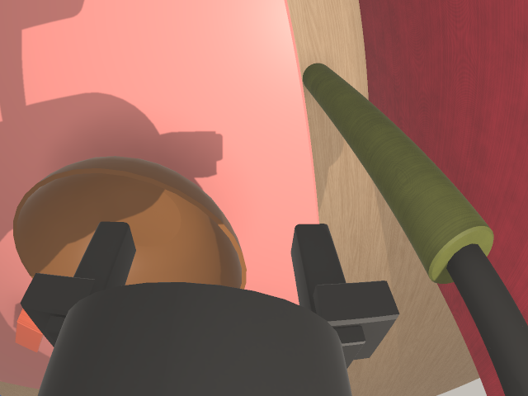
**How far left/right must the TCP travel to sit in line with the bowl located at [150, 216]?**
6.0 cm left.

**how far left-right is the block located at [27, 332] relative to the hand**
26.5 cm left.

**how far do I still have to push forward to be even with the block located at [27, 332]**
6.8 cm.

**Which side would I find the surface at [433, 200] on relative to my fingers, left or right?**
Right.

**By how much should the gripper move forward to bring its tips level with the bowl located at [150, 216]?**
10.3 cm.

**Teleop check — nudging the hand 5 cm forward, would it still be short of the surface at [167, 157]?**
Yes.

